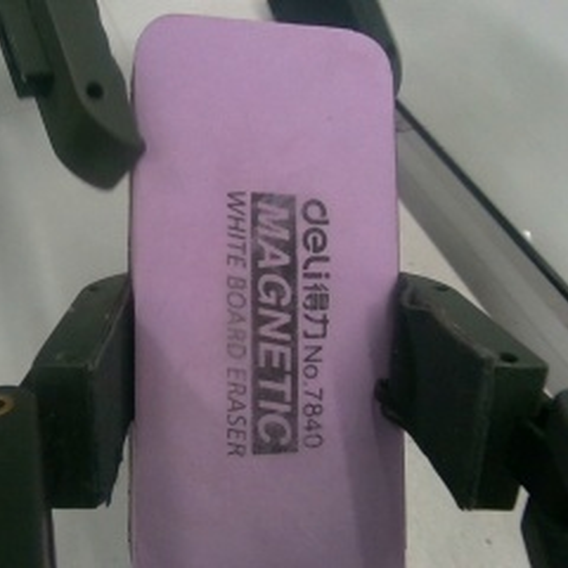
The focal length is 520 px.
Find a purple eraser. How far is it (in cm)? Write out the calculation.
Pixel: (268, 457)
Endpoints: (136, 293), (391, 291)
Size in pixels = sqrt((391 - 136)**2 + (293 - 291)**2) = 255 px
Physical size ~ 4.4 cm
Distance from the camera = focal length * physical size / size in pixels = 520 * 4.4 / 255 = 9.0 cm
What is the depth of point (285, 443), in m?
0.084
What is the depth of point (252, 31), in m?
0.090
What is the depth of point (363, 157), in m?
0.090
